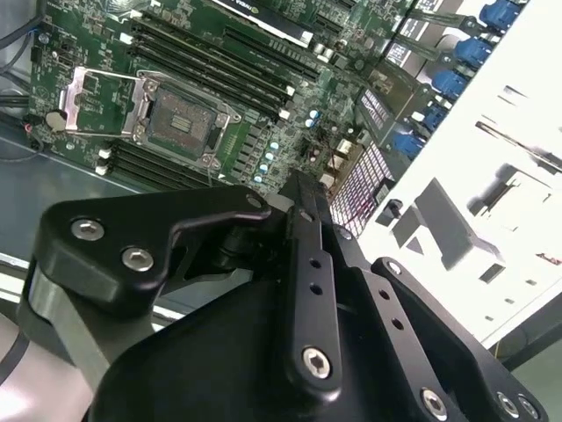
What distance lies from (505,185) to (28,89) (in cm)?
50.6

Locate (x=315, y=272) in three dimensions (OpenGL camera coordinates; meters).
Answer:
(0.009, -0.016, -0.089)

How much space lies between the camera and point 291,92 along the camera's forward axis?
30.6cm

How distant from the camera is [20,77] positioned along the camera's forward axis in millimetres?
343

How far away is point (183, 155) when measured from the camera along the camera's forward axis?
0.360 meters

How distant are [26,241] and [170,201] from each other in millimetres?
428

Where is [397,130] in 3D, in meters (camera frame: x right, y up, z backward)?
(0.077, 0.052, -0.227)

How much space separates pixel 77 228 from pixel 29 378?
433mm

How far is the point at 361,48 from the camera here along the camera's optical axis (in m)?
0.302

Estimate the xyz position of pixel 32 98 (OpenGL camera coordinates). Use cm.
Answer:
(-24.2, 10.8, -33.6)

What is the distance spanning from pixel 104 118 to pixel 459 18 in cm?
31.5

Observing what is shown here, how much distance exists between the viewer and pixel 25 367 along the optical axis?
0.387 metres

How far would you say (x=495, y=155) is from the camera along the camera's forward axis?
0.363 meters

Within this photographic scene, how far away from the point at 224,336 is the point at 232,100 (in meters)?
0.294

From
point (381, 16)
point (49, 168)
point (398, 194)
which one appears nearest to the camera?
point (398, 194)

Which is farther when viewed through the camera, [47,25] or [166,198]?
[47,25]

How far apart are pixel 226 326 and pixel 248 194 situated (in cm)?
5.2

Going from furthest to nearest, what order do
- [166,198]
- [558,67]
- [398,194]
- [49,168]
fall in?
[49,168] → [558,67] → [398,194] → [166,198]

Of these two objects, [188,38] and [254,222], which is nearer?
[254,222]

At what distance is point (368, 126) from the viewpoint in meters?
0.275

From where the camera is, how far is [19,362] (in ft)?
1.271

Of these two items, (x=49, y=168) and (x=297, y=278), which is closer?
(x=297, y=278)

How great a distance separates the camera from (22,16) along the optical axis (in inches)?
12.17
